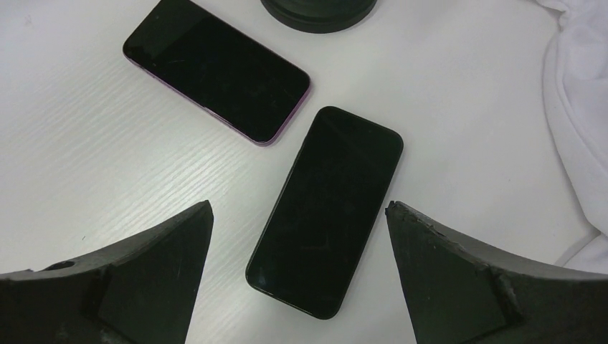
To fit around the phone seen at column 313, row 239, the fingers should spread sixty-nine millimetres.
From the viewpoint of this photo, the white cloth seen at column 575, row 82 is two hundred thirty-eight millimetres away.
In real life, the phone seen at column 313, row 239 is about one hundred forty-five millimetres long.
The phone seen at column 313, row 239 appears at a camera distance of two hundred twenty millimetres.
